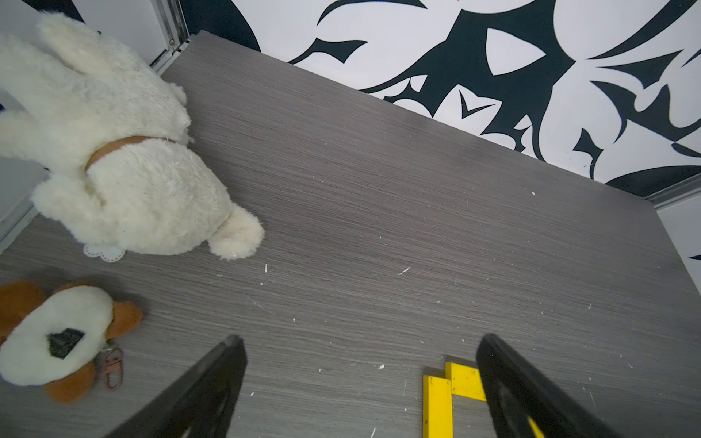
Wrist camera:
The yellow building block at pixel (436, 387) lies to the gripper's right.
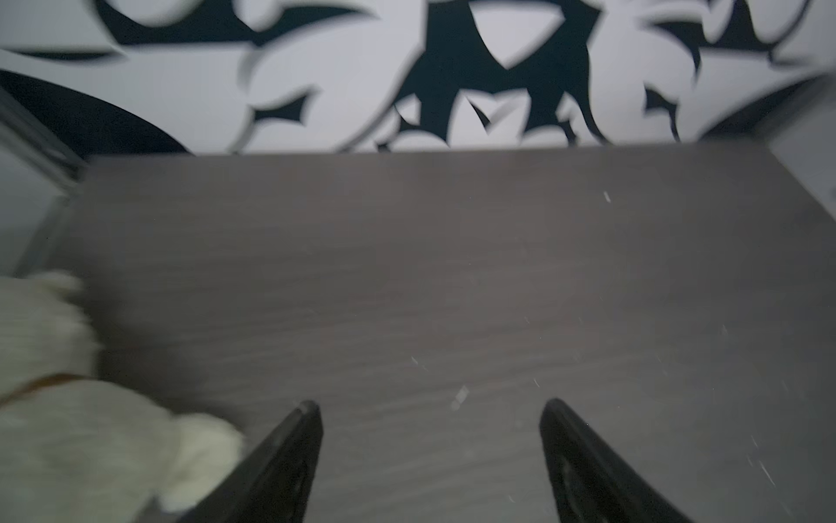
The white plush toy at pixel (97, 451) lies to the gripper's left.
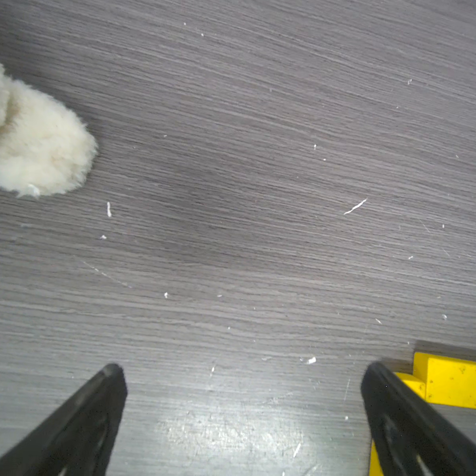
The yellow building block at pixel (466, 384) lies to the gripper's right.
